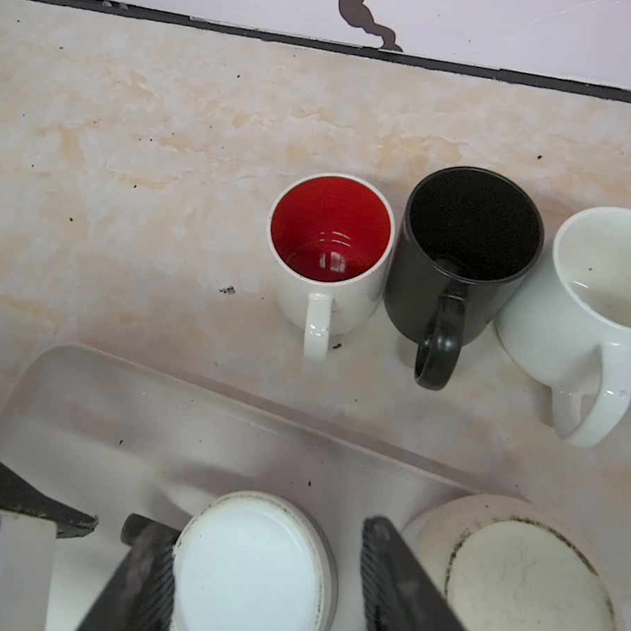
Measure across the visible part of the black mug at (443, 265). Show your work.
True size ≈ 7.4 cm
Edges: (400, 234), (500, 308)
Apparent size = √((500 − 400)² + (308 − 234)²) = 124 px
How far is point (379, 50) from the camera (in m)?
0.54
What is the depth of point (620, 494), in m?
0.29
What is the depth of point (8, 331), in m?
0.38
